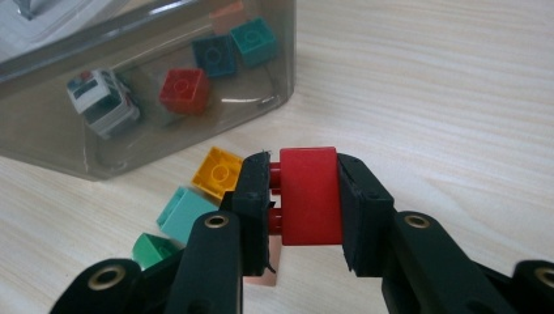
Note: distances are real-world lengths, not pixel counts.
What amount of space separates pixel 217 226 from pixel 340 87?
0.200 meters

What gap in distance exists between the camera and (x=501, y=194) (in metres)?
0.188

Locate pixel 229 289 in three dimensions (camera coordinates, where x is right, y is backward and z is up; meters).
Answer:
(-0.008, -0.051, -0.024)

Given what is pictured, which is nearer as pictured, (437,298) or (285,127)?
(437,298)

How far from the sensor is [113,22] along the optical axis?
0.115 metres

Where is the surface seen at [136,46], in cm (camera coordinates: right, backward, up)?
(-6.4, -12.9, 5.1)

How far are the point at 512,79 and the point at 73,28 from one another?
0.429 meters

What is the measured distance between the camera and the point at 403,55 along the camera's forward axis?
0.244 metres

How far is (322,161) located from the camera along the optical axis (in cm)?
9.7

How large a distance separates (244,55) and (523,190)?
0.660 ft

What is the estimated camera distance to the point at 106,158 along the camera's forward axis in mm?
206

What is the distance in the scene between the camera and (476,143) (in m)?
0.204

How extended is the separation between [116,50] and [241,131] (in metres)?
0.127

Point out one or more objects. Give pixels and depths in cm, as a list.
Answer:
- white toy car (102, 101): 15.4 cm
- red brick (311, 194): 9.4 cm

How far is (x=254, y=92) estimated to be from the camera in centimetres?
20.5

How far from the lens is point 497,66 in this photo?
0.743 feet

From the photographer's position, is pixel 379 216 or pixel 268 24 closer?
pixel 379 216

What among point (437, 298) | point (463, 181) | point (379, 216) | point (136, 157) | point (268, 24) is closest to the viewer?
point (437, 298)
